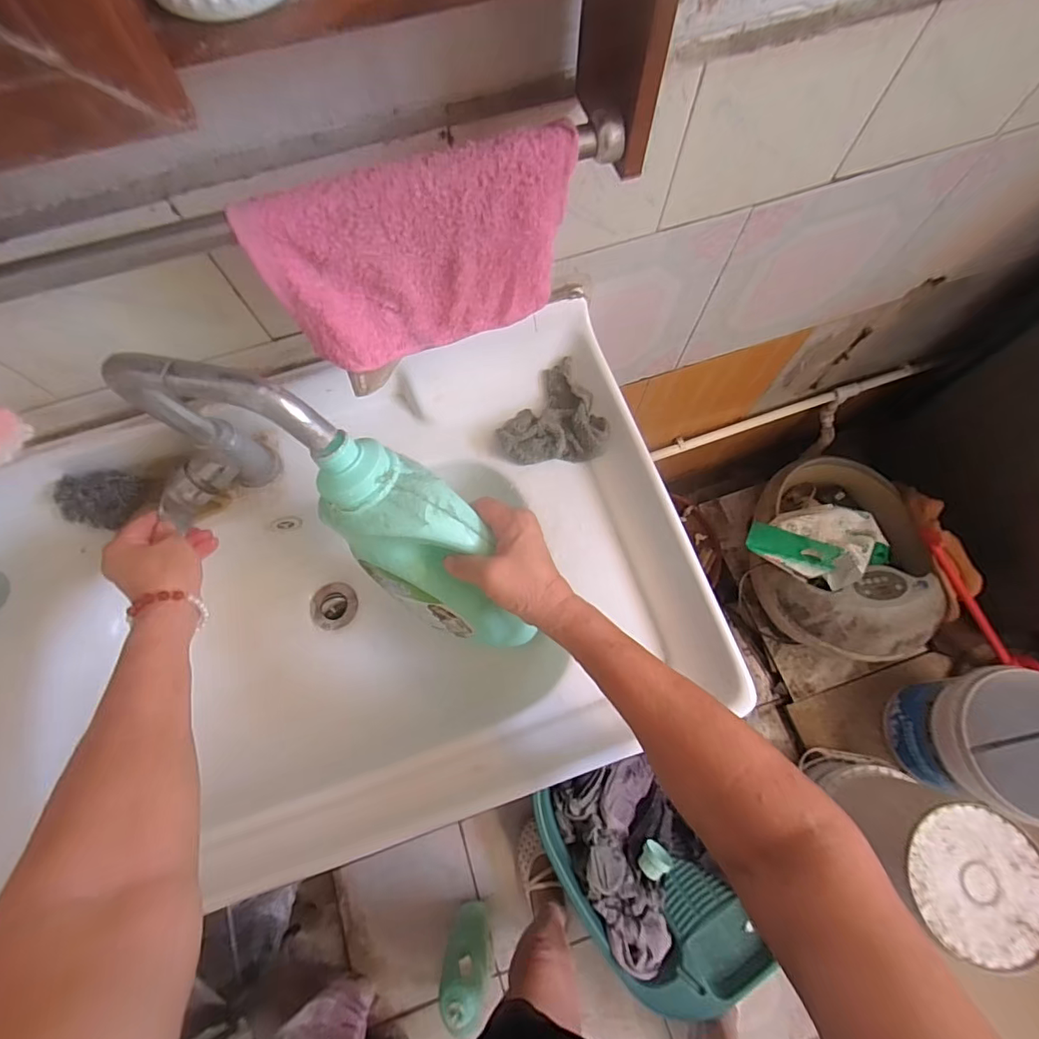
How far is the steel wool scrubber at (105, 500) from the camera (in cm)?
51.7
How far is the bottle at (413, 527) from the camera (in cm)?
42.3
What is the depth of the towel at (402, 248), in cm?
35.8
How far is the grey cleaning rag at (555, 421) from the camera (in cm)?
55.1
